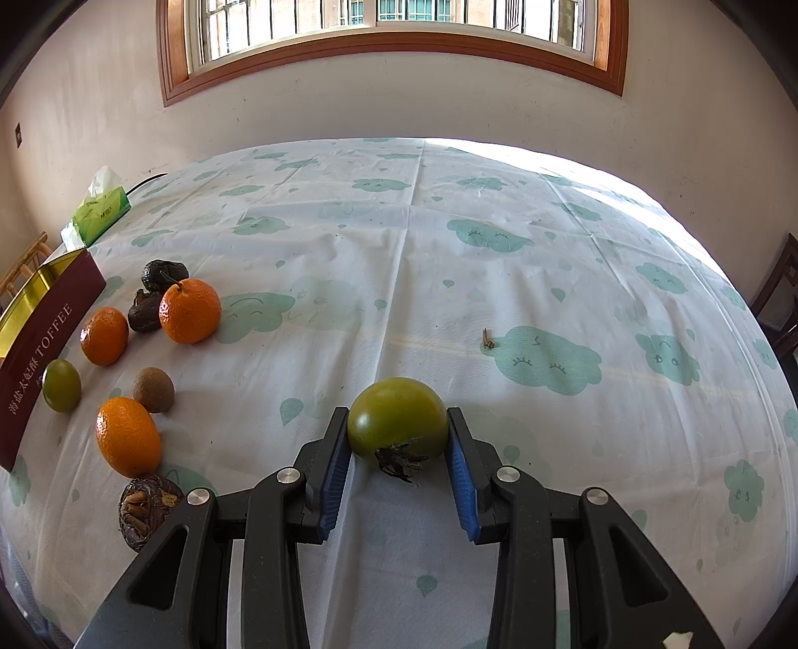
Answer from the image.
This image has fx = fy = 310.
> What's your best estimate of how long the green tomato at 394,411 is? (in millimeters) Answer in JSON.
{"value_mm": 34}
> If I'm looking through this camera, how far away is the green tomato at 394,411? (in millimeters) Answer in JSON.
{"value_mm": 97}
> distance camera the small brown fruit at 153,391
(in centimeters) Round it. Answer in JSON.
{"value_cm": 11}
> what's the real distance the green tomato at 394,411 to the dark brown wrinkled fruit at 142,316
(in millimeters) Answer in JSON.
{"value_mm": 183}
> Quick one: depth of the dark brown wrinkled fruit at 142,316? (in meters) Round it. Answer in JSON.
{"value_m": 0.15}
